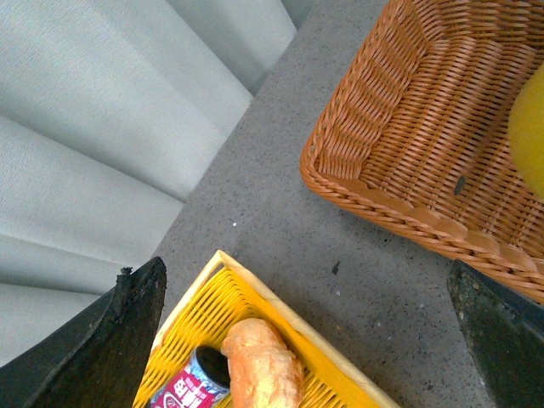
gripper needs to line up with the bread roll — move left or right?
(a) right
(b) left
(b) left
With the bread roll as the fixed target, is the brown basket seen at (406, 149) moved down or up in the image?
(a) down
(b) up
(a) down
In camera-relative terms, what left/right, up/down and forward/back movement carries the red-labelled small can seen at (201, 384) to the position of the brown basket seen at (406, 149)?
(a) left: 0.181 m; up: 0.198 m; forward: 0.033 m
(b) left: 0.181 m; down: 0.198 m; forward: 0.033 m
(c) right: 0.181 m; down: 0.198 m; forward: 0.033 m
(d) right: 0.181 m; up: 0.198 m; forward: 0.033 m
(d) right: 0.181 m; up: 0.198 m; forward: 0.033 m
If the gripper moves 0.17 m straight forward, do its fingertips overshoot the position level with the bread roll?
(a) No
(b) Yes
(b) Yes
